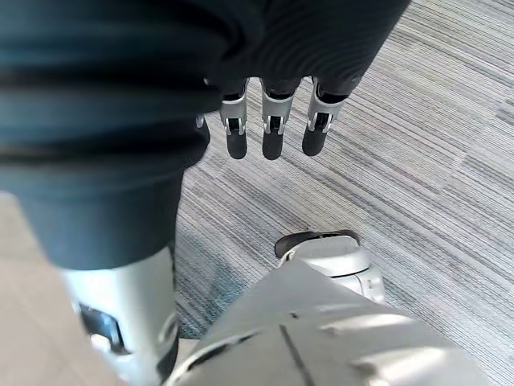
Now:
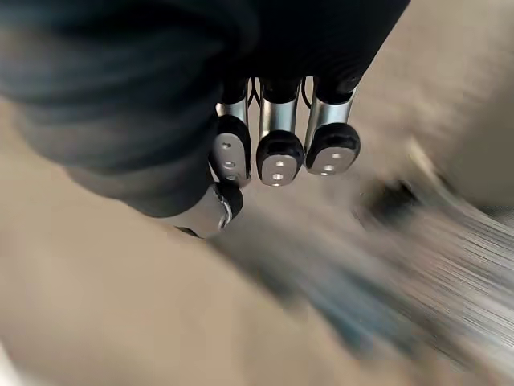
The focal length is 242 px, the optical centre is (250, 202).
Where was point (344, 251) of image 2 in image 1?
[254, 271]
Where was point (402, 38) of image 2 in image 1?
hidden
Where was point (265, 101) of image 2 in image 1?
on the gripper
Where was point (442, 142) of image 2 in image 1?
[349, 191]
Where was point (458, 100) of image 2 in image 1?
[371, 156]
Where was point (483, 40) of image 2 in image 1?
[404, 106]
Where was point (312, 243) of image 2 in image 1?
[227, 260]
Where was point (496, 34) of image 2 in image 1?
[417, 103]
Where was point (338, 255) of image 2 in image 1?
[248, 274]
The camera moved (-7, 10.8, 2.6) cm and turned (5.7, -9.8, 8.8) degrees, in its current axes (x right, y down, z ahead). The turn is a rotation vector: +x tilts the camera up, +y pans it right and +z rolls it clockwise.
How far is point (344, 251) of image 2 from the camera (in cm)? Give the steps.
Match in image 1: (254, 271)
Lens distortion: small
With the camera's turn undone = (254, 271) rotated by (-5.7, 9.8, -8.8) degrees = (310, 295)
Disparity in y = 295 - 251 = 44 px
Pixels from centre = 295 - 202 = 93 px
Depth = (focal length × move down - pixels from centre × move ahead) / disparity = (242 × 10.8 - 93 × 2.6) / 44 = (2613.6 - 241.8) / 44 = 2371.8 / 44 = 53.9 cm
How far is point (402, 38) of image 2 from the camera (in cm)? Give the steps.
Match in image 1: hidden, so can't triangulate
Depth by eye ≈ 55.1 cm
